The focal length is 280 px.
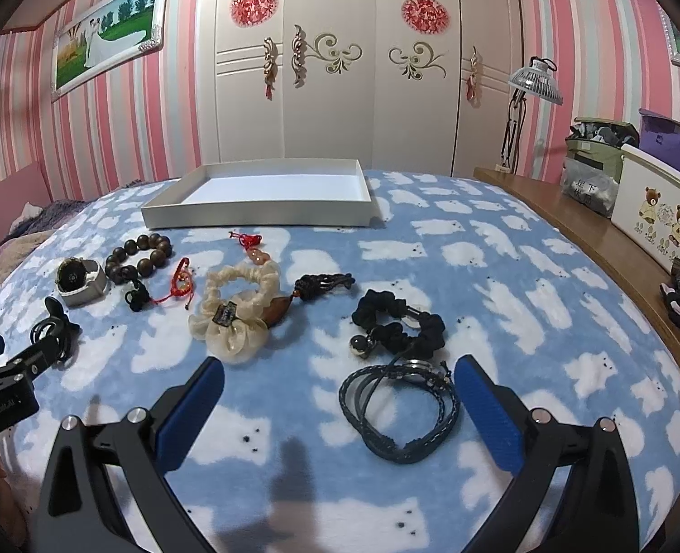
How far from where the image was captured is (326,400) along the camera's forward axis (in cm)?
15.7

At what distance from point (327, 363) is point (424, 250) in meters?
0.187

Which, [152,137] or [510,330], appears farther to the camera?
[152,137]

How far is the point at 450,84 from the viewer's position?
38.92 inches

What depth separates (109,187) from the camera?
1.642m

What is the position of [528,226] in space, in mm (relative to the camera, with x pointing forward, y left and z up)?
(383, -315, 83)

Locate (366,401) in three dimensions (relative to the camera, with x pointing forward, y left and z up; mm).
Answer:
(153, -16, -74)

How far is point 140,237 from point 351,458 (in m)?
0.346

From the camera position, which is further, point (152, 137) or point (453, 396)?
point (152, 137)

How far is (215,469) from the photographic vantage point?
11.2 cm

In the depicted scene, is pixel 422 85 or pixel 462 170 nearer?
pixel 422 85

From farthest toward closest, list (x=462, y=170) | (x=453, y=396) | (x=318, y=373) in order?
(x=462, y=170) → (x=318, y=373) → (x=453, y=396)

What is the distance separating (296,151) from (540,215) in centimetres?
103.2

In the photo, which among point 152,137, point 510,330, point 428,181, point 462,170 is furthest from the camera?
point 152,137

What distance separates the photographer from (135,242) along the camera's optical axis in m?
0.289

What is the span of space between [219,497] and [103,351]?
0.158 meters

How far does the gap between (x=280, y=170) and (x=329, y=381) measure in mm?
471

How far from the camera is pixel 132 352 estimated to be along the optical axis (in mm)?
168

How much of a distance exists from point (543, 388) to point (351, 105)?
1.238m

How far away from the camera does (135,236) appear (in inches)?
12.95

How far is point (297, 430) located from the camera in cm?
13.9

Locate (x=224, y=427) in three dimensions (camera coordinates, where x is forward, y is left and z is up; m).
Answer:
(0.135, 0.067, -0.088)

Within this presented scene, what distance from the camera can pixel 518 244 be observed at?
331mm
